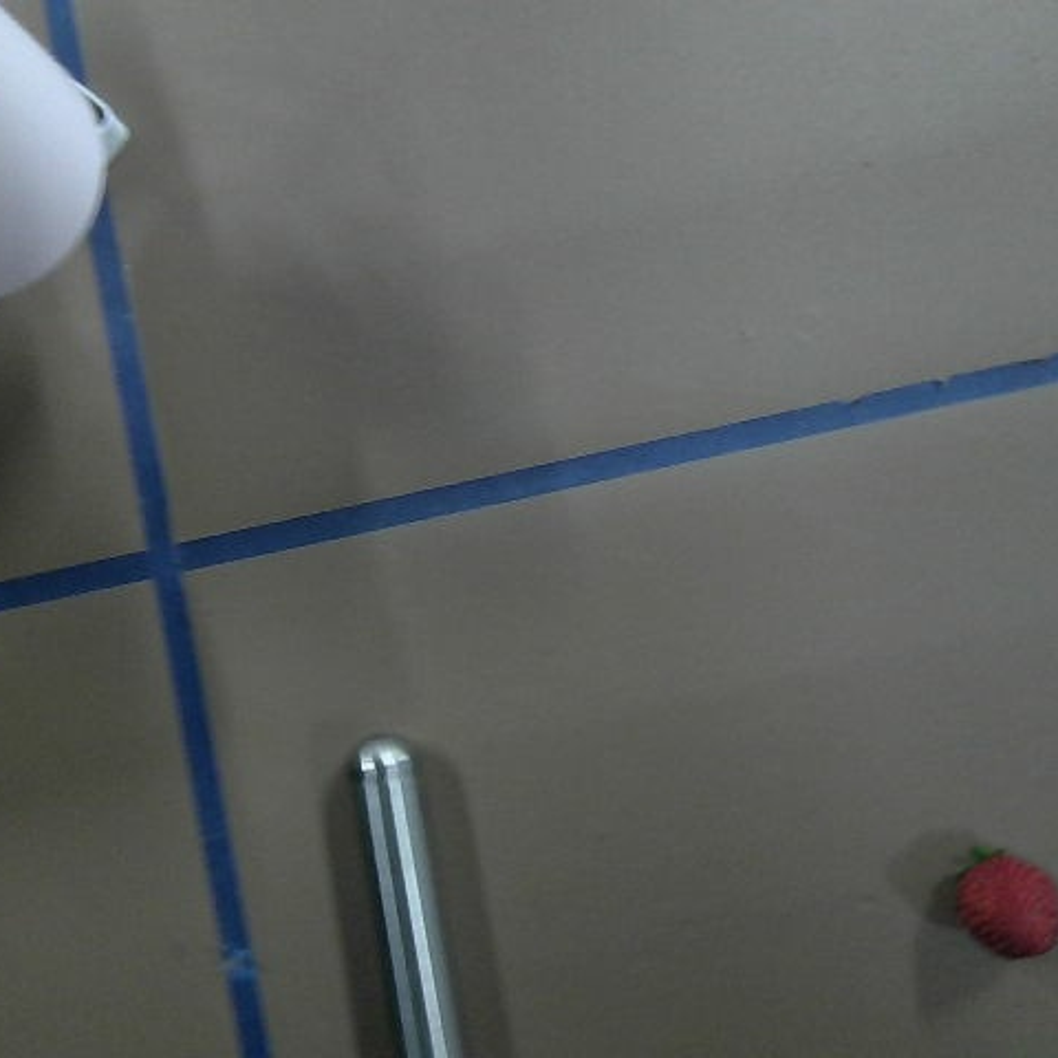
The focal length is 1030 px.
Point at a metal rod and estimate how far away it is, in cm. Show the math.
Position in the image: (393, 814)
Edge pixels: (382, 903), (434, 895)
Span in pixels = sqrt((434 - 382)^2 + (903 - 895)^2) = 53 px
True span ≈ 1.7 cm
Depth = focal length * true span / span in pixels = 1030 * 1.7 / 53 = 33.0 cm
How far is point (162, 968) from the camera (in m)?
0.34
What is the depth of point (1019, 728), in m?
0.34
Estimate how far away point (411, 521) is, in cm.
34.3
